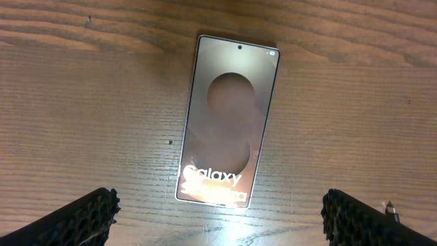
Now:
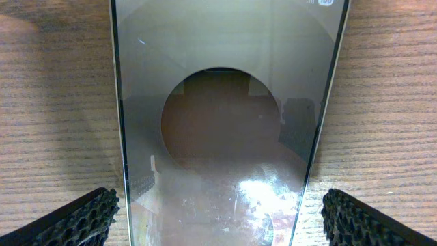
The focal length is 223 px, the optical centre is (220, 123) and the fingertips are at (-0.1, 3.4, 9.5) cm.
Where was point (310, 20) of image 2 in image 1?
[265, 60]
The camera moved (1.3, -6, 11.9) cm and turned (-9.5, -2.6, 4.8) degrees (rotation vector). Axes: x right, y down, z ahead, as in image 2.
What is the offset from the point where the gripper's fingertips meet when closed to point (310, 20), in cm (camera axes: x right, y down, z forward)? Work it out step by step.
In image 1: (265, 60)
Lens distortion: small
Without the rotation = (265, 60) rotated by (9.5, 2.6, -4.8) degrees = (271, 12)
Disparity in x = 271 - 310 = -39 px
Pixels from centre = 271 - 220 = 51 px
Depth = (focal length · move right - pixels from centre · move ahead) / disparity = (223 · 1.3 - 51 · 11.9) / (-39) = (289.9 - 606.9) / (-39) = -317 / (-39) = 8.1 cm
Right of the camera = (x - centre x) · depth / focal length = (310 - 220) · 8.1 / 223 = 3.3 cm
Down from the camera = (y - centre y) · depth / focal length = (20 - 123) · 8.1 / 223 = -3.7 cm
Offset = (right, down, depth) - fingertips = (3.3, -3.7, 8.1) - (-0.1, 3.4, 9.5) = (3.4, -7.1, -1.4) cm
Between the fingers? no
